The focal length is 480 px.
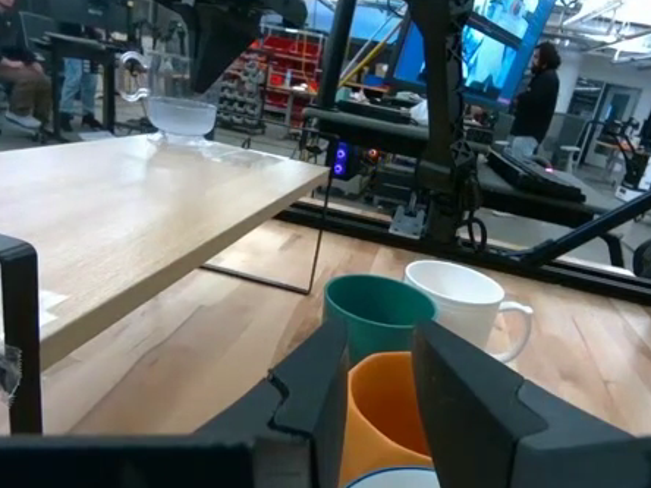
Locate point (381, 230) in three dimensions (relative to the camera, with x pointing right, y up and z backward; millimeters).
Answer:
(93, 21, -778)

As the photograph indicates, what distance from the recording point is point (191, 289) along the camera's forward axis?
432 mm

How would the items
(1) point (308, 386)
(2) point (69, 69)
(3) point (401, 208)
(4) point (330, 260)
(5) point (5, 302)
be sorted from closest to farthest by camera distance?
1. (1) point (308, 386)
2. (5) point (5, 302)
3. (4) point (330, 260)
4. (3) point (401, 208)
5. (2) point (69, 69)

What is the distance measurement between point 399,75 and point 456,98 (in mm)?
411

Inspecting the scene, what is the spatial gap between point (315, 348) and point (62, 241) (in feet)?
0.627

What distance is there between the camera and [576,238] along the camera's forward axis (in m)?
0.717

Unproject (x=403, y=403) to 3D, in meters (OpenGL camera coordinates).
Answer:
(0.043, -0.088, -0.258)

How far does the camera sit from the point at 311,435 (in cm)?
5.7

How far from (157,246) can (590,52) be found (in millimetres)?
4364

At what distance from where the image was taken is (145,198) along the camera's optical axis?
1.011ft

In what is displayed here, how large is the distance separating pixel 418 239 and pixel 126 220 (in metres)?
0.559

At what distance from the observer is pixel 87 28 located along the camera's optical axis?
3188 millimetres

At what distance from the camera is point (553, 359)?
1.637 ft

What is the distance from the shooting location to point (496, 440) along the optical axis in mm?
60

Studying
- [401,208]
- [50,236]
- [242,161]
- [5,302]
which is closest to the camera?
[5,302]

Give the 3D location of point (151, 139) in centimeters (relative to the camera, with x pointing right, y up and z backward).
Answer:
(-17.2, 10.3, -47.8)

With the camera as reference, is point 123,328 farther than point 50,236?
Yes

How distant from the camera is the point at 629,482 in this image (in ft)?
0.120

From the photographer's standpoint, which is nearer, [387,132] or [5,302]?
[5,302]

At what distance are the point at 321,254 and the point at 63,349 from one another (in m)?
0.525

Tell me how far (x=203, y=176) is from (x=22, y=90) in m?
3.633

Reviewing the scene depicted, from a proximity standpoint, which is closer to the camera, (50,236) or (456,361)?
(456,361)

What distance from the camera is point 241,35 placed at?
441 mm
